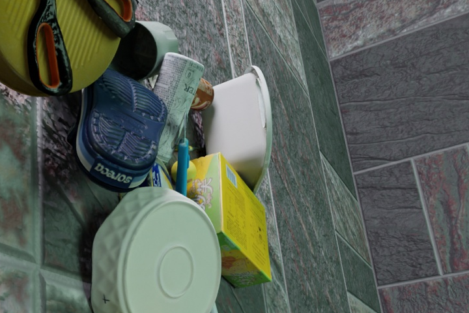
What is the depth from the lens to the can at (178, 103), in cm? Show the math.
Opposite edges: (192, 59), (156, 161)
Physical size parallel to the image plane: about 15.2 cm
Apparent size = sqrt((192 - 156)^2 + (161 - 59)^2) = 108 px
Focal length: about 600 px
Distance = focal length * physical size / apparent size = 600 * 15.2 / 108 = 84.4 cm
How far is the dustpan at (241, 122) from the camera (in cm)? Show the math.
Opposite edges: (242, 74), (253, 193)
Physical size parallel to the image plane: about 22.0 cm
Apparent size = sqrt((253 - 242)^2 + (193 - 74)^2) = 120 px
Distance = focal length * physical size / apparent size = 600 * 22.0 / 120 = 110.0 cm
